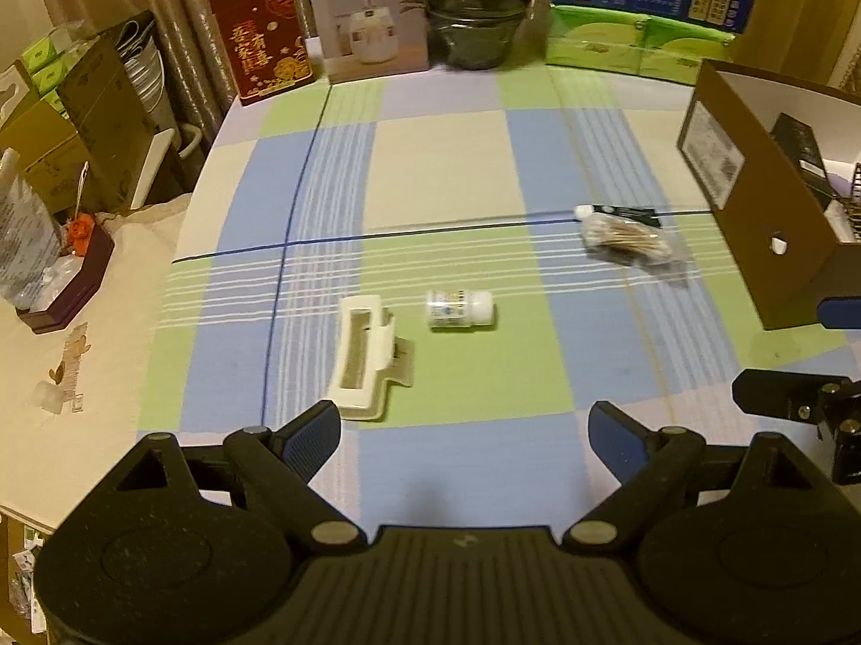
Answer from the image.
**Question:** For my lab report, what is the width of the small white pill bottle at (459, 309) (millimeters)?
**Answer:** about 27 millimeters

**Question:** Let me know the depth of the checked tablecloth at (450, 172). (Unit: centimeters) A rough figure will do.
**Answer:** about 42 centimeters

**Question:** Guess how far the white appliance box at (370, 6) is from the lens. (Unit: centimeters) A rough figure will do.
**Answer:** about 43 centimeters

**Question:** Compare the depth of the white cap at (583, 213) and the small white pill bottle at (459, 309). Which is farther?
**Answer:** the white cap

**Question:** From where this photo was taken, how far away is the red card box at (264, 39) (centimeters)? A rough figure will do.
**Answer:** about 43 centimeters

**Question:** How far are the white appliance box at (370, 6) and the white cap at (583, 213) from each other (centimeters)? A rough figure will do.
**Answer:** about 35 centimeters

